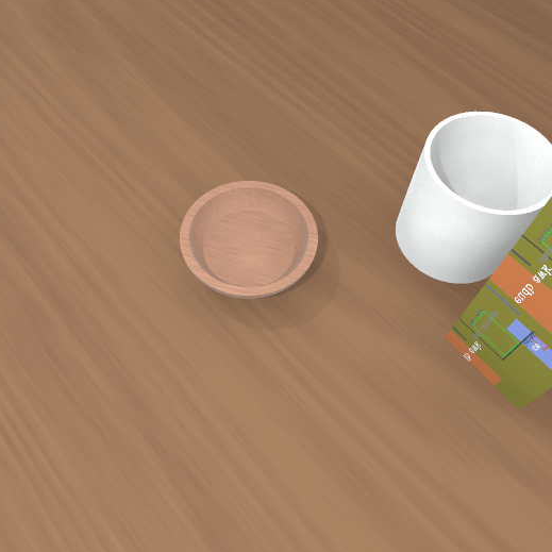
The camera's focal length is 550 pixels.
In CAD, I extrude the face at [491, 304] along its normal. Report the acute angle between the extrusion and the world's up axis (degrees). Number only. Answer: 90
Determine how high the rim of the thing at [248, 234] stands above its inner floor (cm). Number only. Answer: 1
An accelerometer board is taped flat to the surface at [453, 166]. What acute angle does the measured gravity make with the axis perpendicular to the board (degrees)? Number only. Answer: 89
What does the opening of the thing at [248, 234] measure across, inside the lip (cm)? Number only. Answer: 5
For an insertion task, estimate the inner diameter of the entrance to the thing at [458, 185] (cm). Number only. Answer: 5
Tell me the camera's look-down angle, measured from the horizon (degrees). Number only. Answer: 60
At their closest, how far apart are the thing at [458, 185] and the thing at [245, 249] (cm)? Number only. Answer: 4
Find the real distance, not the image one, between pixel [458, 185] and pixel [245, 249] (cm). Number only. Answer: 11
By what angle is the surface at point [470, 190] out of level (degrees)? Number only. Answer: 88
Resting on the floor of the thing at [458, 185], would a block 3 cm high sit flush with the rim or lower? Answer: Yes.
